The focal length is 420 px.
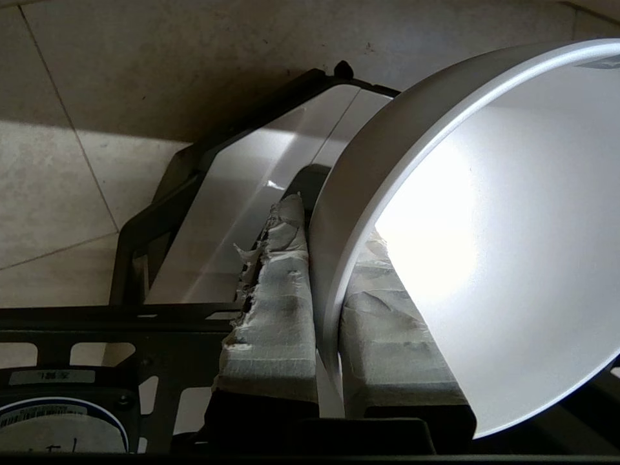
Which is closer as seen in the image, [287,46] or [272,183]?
[272,183]

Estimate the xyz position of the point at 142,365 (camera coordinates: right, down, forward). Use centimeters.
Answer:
(-10.2, 8.1, 24.8)

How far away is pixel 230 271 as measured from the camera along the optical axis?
1.600 ft

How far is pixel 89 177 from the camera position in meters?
0.606

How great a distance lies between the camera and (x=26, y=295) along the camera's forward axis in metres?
0.643

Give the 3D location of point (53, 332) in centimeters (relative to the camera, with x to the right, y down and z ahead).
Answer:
(-14.0, 5.5, 22.0)

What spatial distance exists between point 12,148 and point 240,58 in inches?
13.48

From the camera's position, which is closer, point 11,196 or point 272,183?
point 272,183

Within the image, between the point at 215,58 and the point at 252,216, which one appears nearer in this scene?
the point at 252,216

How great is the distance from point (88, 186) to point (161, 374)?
0.458 m

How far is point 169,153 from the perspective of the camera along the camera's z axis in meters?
0.636

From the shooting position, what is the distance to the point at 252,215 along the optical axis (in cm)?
46.7

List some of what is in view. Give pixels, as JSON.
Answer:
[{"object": "dish", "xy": [521, 238]}]

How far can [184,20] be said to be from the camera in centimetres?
56.6

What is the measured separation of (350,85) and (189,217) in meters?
0.220

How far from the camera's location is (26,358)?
1.996 ft

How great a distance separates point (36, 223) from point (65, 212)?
0.045 meters

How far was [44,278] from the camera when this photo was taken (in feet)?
2.108
